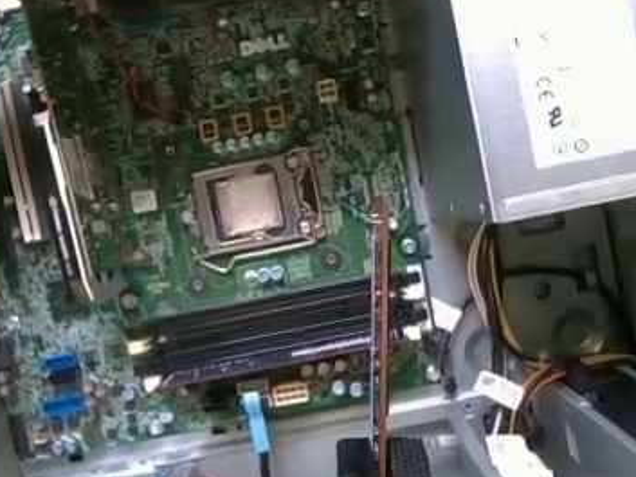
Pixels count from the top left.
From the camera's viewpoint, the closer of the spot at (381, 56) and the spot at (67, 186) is the spot at (67, 186).
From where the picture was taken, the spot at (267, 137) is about 38.4 centimeters away.
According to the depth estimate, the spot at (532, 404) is 37.6 centimeters from the camera.
